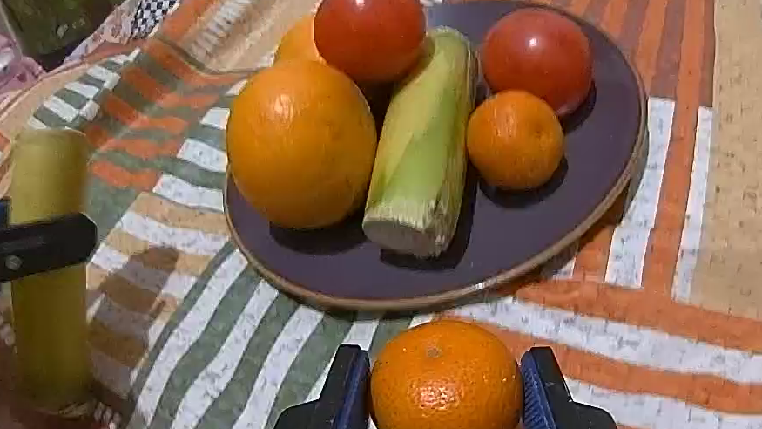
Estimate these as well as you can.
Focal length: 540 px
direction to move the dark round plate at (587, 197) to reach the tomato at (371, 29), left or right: left
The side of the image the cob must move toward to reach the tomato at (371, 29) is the right.
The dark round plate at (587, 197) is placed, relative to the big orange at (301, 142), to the right in this shot.
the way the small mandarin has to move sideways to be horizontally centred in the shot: left.
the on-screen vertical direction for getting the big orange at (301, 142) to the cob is down
